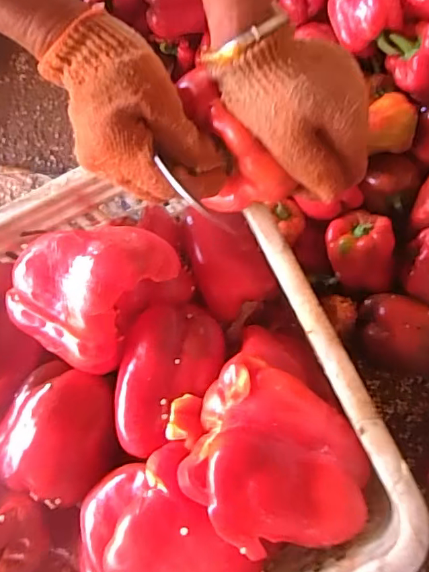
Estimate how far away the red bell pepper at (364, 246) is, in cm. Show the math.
Endpoints: (360, 210), (360, 291)
Actual size ≈ 11.0 cm
Apparent size = 291 − 210 = 81 px
Focal length ≈ 490 px
Depth = focal length × actual size ÷ apparent size = 490 × 11.0 ÷ 81 = 66.5 cm
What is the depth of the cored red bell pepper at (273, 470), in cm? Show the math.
Endpoints: (255, 358), (255, 561)
Actual size ≈ 14.1 cm
Apparent size = 561 − 358 = 203 px
Depth = focal length × actual size ÷ apparent size = 490 × 14.1 ÷ 203 = 34.0 cm
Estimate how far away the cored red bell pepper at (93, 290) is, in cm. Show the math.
Endpoints: (135, 225), (49, 352)
Actual size ≈ 12.7 cm
Apparent size = √((135 − 49)² + (352 − 225)²) = 153 px
Depth = focal length × actual size ÷ apparent size = 490 × 12.7 ÷ 153 = 40.7 cm
